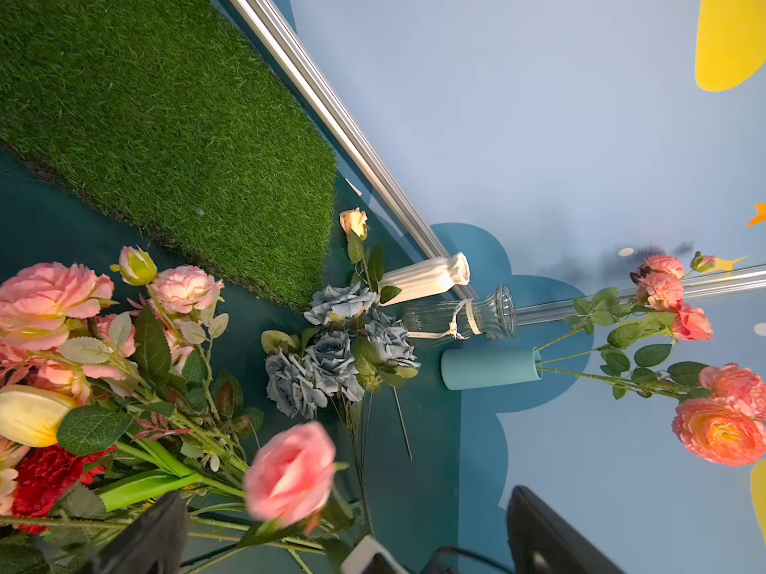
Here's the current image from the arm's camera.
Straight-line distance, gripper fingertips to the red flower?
The fingertips are 9.0 in from the red flower.

